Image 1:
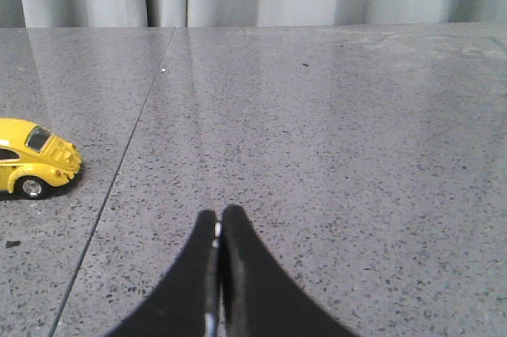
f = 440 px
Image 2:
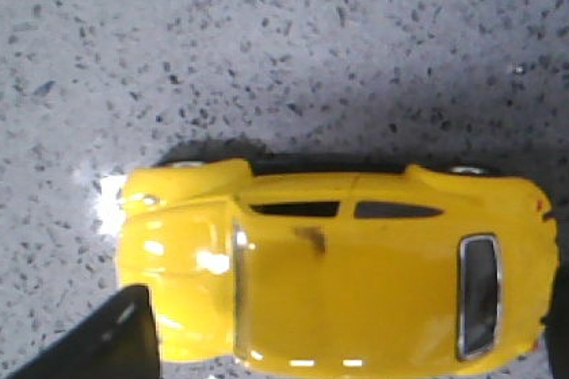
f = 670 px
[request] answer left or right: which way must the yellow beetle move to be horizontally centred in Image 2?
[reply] left
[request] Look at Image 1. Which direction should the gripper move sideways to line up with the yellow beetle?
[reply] left
